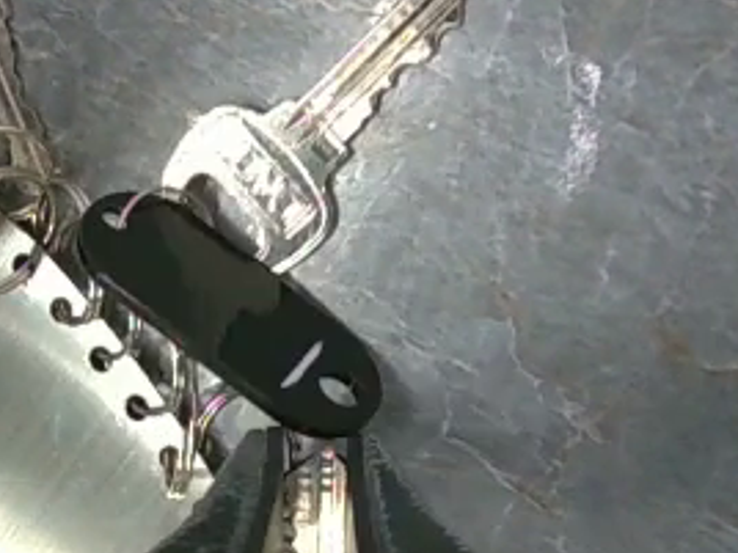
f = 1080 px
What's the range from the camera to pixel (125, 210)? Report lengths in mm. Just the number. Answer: 157
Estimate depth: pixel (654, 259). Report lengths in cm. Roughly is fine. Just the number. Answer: 14
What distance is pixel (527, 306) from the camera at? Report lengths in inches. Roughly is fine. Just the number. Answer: 6
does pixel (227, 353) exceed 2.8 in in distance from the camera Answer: yes
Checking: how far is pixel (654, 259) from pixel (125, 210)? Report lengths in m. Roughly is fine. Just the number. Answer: 0.07
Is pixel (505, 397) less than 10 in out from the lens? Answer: yes
